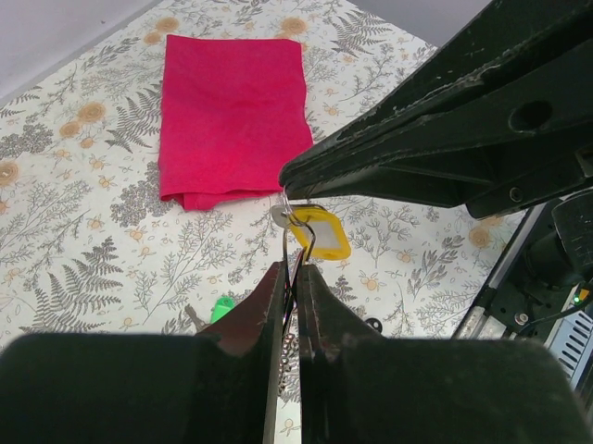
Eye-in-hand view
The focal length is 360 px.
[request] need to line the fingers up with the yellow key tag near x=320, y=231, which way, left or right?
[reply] Right.
